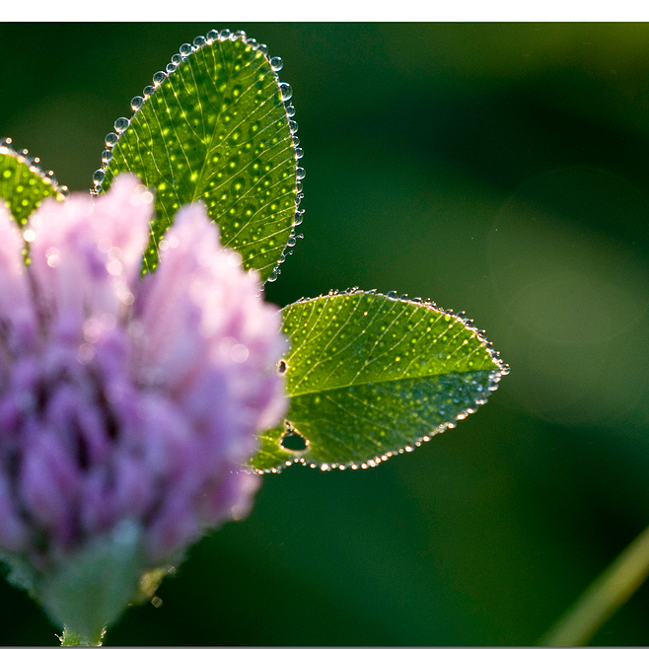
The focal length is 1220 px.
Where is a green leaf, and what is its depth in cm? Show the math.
Pixel: (374, 379)
Opposite edges: (261, 436), (484, 339)
Apparent size = sqrt((484 - 261)^2 + (436 - 339)^2) = 243 px
Real size ≈ 1.2 cm
Distance = focal length * real size / apparent size = 1220 * 1.2 / 243 = 6.0 cm
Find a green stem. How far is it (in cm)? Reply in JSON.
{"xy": [638, 562], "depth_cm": 9.2}
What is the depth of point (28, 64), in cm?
9.4
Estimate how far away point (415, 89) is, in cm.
10.2
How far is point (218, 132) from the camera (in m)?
0.06
